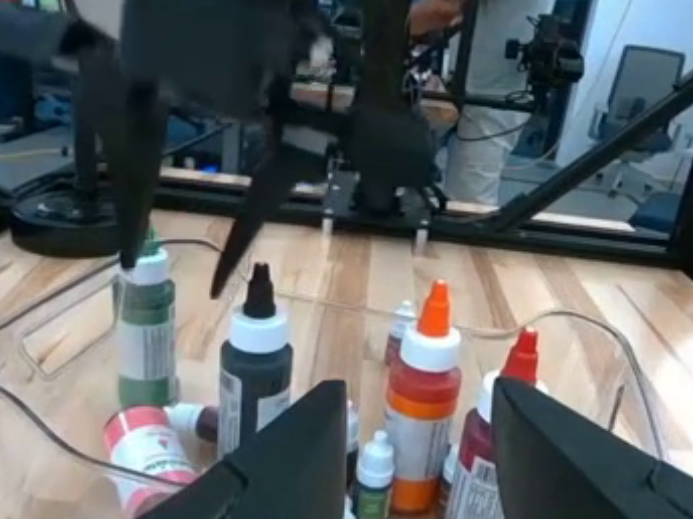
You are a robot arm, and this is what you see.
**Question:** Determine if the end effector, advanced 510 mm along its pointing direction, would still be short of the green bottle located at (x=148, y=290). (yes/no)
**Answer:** no

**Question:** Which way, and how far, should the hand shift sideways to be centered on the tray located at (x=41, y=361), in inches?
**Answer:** left: 9.0 in

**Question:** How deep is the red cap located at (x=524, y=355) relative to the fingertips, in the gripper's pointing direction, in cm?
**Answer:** about 14.9 cm

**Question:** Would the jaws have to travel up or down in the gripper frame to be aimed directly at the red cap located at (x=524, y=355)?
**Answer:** down

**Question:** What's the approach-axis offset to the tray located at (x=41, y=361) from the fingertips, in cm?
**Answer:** about 29.6 cm

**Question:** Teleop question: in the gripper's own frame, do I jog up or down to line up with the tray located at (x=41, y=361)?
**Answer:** down

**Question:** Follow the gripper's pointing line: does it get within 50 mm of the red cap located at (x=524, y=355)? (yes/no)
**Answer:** no

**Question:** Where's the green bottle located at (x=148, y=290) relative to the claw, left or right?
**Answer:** left

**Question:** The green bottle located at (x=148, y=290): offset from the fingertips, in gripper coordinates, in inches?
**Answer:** left: 5.2 in / down: 2.5 in / forward: 9.7 in

